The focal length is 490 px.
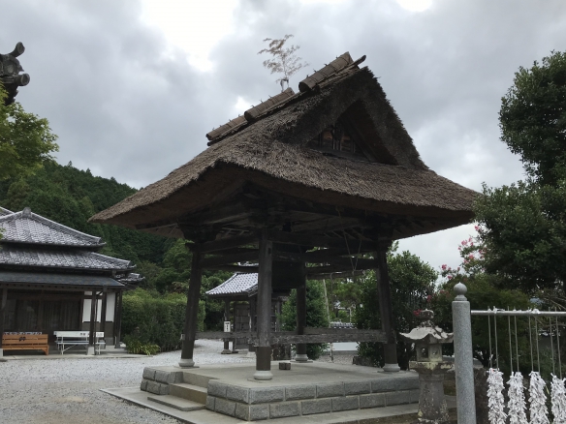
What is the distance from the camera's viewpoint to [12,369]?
1353cm

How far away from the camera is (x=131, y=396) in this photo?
8521mm

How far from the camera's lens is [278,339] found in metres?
7.37

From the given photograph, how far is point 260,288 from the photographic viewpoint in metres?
7.23

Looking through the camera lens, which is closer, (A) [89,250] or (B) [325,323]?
(B) [325,323]

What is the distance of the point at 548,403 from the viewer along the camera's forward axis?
474 cm

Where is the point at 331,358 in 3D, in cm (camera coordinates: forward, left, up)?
(1666, -166, -497)

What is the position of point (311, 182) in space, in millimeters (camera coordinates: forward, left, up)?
(6433, -371, 383)

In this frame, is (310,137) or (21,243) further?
(21,243)

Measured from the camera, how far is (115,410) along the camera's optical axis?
294 inches

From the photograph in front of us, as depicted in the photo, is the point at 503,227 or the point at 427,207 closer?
the point at 503,227

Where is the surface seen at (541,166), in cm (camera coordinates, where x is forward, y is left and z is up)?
(658, -343, 61)

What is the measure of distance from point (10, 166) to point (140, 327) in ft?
52.0

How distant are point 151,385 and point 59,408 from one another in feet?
5.21

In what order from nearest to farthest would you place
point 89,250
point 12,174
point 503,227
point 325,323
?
1. point 503,227
2. point 12,174
3. point 325,323
4. point 89,250

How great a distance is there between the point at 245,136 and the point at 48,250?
1570 cm

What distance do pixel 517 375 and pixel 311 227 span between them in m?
6.06

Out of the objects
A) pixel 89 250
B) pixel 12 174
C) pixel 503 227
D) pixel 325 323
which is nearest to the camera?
pixel 503 227

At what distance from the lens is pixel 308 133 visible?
7.76 metres

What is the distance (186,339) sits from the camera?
9042 mm

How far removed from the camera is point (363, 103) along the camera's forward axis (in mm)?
8429

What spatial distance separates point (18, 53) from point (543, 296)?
9378 mm

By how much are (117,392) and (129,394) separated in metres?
0.39
